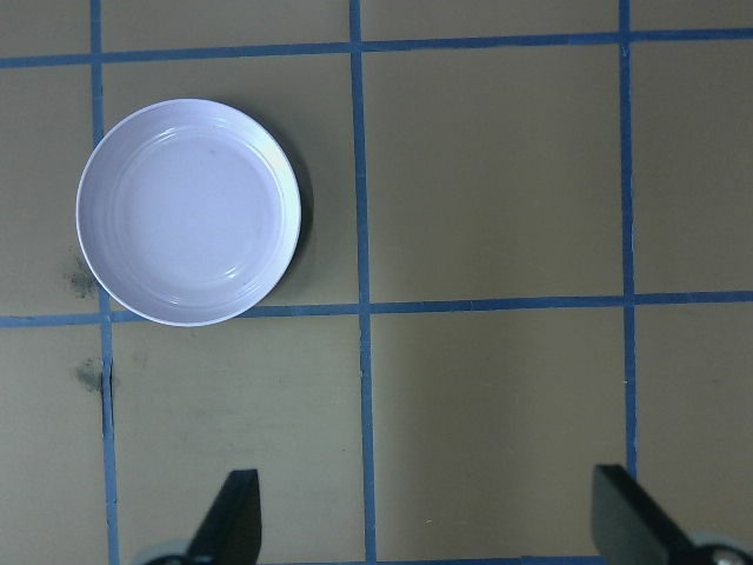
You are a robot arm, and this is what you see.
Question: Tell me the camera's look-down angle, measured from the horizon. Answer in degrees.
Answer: 88

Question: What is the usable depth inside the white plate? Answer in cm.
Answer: 2.3

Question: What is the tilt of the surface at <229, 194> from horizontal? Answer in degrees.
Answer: 1

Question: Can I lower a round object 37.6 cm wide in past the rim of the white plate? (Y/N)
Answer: N

